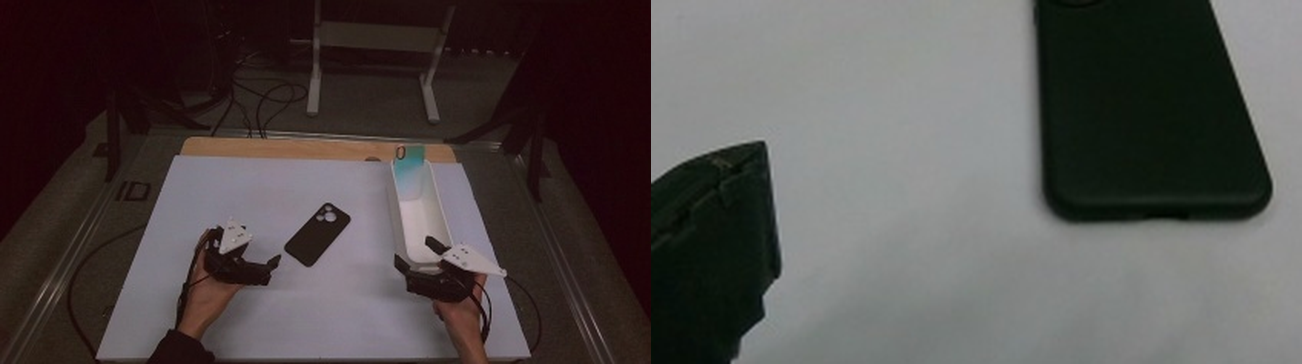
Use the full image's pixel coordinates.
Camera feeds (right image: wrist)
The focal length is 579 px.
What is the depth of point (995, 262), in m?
0.187
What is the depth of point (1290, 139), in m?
0.216
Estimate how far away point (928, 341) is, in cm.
17.2
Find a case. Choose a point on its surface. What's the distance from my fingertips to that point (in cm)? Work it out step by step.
Where the fingertips would meet: at (1053, 185), depth ~ 11.4 cm
Case: at (1138, 78), depth ~ 22.3 cm
Forward = object depth - fingertip depth = 22.3 - 11.4 = 10.9 cm
Right of the fingertips ~ 4.2 cm
Down from the fingertips ~ -3.4 cm
Total distance = sqrt(forward**2 + right**2 + down**2) = sqrt(10.9**2 + 4.2**2 + (-3.4)**2) = 12.2 cm
